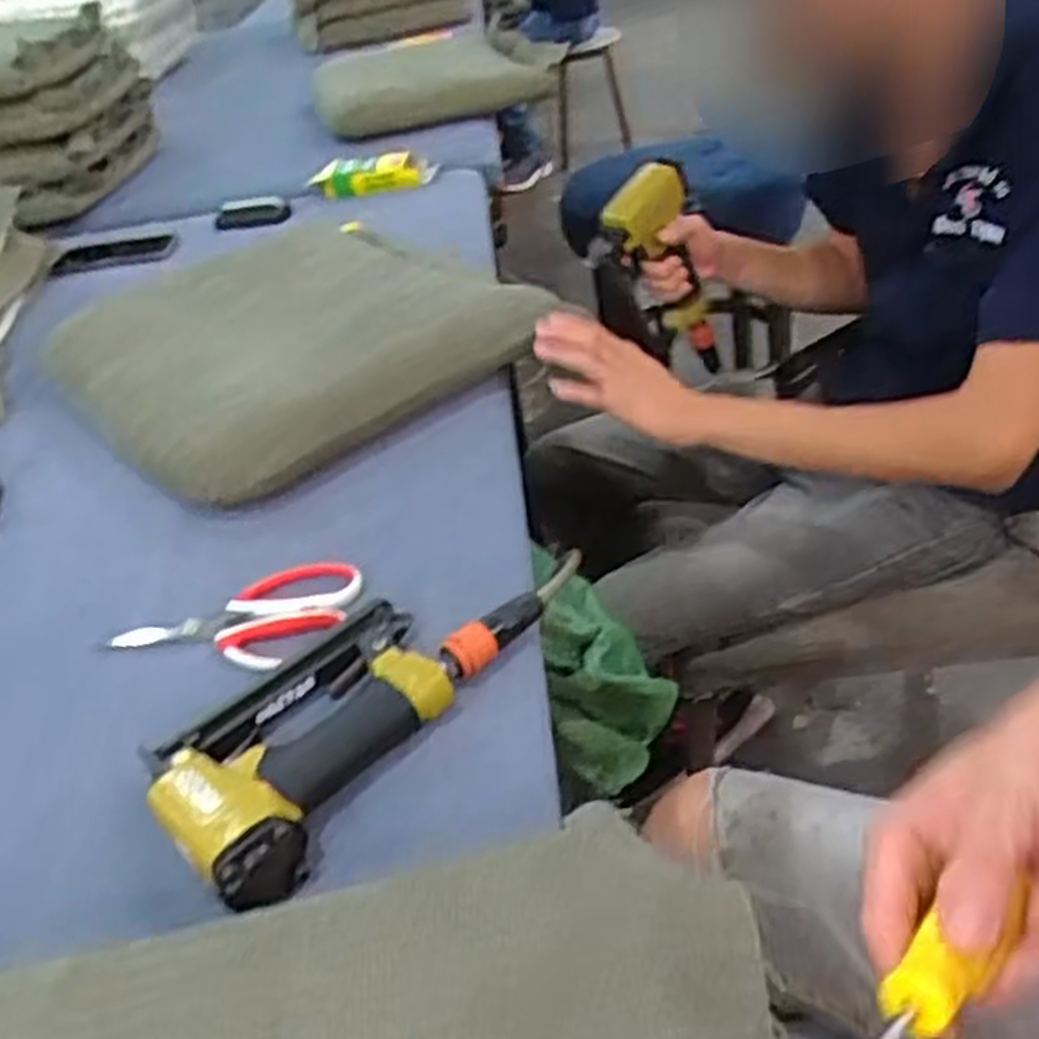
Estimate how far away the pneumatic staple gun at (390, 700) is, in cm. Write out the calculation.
Opposite edges: (178, 851), (544, 604)
True size ≈ 26.1 cm
Size in pixels = √((544 − 178)² + (851 − 604)²) = 442 px
Focal length ≈ 1020 px
Distance from the camera = focal length × true size / size in pixels = 1020 × 26.1 / 442 = 60.2 cm
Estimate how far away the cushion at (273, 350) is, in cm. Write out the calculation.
Opposite edges: (155, 482), (530, 284)
True size ≈ 40.8 cm
Size in pixels = √((530 − 155)² + (482 − 284)²) = 424 px
Distance from the camera = focal length × true size / size in pixels = 1020 × 40.8 / 424 = 98.2 cm
